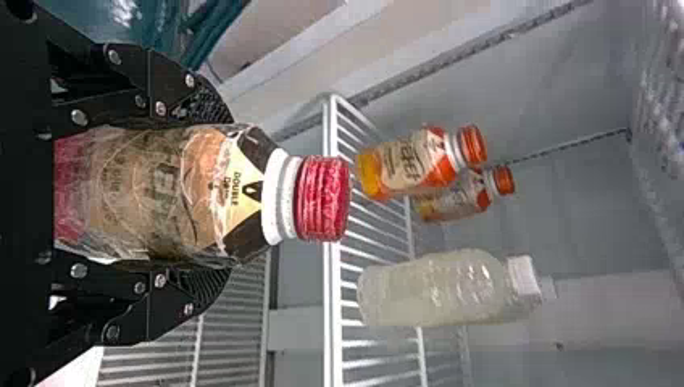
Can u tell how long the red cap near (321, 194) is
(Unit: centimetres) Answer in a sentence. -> The true length of the red cap near (321, 194), not its pixel size, is 3.5 centimetres.
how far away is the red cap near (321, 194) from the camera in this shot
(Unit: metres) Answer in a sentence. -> Relative to the camera, the red cap near (321, 194) sits at a depth of 0.146 metres.
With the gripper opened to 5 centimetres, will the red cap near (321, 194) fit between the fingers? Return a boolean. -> true
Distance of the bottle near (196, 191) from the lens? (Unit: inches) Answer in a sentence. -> Looking through the camera, the bottle near (196, 191) is about 5.5 inches away.
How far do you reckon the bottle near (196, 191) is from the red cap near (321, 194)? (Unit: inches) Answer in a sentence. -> Measured point to point, the bottle near (196, 191) and the red cap near (321, 194) are 2.0 inches apart.
